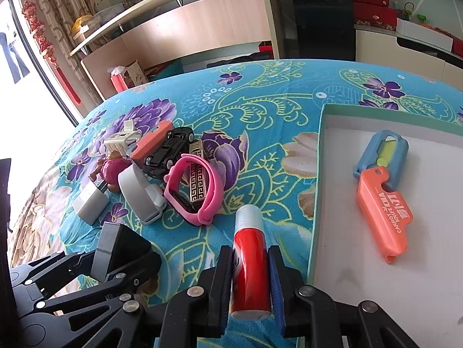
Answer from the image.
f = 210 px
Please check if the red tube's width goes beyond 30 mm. no
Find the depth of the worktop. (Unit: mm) The distance from the camera to the worktop is 252 mm.
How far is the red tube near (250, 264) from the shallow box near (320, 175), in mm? Measured point to point, the red tube and the shallow box are 89 mm apart.
